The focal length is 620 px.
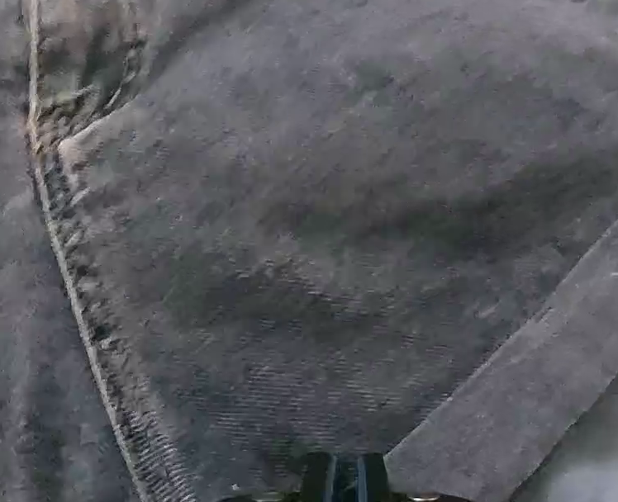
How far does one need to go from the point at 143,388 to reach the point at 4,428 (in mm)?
37

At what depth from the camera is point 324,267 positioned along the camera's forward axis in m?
0.157

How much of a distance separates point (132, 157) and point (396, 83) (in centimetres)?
7.7

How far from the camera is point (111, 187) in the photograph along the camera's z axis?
15.8 centimetres

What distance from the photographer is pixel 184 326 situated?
15.1 cm

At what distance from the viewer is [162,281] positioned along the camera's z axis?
0.152 m

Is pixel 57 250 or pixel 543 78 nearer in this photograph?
pixel 57 250

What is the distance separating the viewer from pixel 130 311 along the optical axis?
150 mm

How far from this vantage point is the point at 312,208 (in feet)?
0.522

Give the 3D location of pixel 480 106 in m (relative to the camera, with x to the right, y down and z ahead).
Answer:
(0.050, -0.044, 0.176)

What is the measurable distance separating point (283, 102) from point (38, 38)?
0.267 feet

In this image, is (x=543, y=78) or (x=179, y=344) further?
(x=543, y=78)

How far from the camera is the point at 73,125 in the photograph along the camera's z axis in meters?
0.165

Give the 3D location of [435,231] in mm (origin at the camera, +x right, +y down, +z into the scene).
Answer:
(35, -6, 167)

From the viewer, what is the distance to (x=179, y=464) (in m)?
0.140

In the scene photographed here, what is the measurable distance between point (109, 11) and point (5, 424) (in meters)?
0.125

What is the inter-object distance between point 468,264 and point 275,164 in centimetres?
6.0

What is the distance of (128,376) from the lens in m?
0.145

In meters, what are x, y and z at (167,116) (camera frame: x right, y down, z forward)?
(-0.039, -0.038, 0.165)
